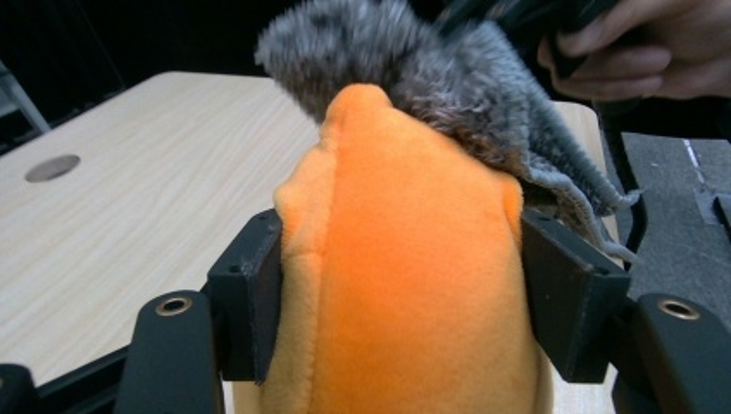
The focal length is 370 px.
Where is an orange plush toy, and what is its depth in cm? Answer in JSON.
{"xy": [404, 340], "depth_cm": 7.8}
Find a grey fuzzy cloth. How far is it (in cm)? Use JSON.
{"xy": [457, 81], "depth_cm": 11.7}
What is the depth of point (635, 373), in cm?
6.2
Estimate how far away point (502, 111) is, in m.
0.116
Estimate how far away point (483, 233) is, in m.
0.088
